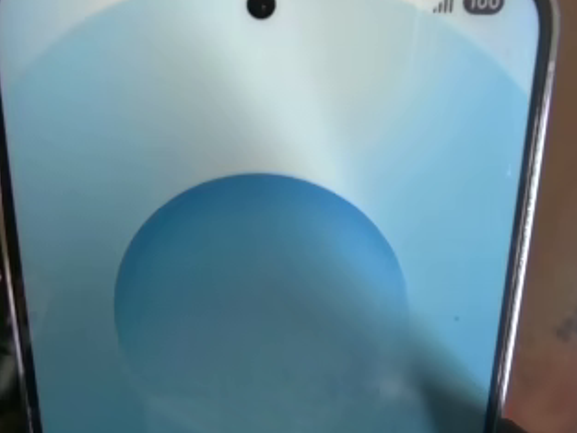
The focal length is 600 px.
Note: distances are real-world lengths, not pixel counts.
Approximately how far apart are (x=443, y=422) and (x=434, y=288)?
0.071 ft

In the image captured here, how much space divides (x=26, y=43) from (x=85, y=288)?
0.107ft

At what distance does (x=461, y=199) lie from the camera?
7.9 centimetres

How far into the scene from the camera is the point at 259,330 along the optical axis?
3.30 inches

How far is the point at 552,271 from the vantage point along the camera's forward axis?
0.911m

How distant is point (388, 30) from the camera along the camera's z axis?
7.3cm

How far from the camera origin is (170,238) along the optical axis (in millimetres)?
80

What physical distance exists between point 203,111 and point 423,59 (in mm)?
28

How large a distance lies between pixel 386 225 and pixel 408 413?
0.029 metres

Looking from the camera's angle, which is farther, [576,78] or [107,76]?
[576,78]

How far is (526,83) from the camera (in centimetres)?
7.5

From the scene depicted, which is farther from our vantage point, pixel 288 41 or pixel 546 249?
pixel 546 249

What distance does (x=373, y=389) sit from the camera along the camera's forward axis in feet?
0.285

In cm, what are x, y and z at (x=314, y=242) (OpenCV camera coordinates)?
(0.3, 0.3, 8.0)

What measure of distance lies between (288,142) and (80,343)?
0.041m

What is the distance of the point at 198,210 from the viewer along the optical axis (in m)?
0.079

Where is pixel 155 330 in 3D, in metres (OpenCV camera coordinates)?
(-0.019, 0.016, 0.083)

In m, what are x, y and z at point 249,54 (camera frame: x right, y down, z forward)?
(-0.005, -0.020, 0.073)

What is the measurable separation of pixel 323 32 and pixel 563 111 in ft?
2.862

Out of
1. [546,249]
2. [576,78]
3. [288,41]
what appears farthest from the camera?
[546,249]

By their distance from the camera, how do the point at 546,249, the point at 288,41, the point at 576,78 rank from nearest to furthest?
the point at 288,41, the point at 576,78, the point at 546,249

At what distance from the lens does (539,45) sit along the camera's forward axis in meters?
0.073
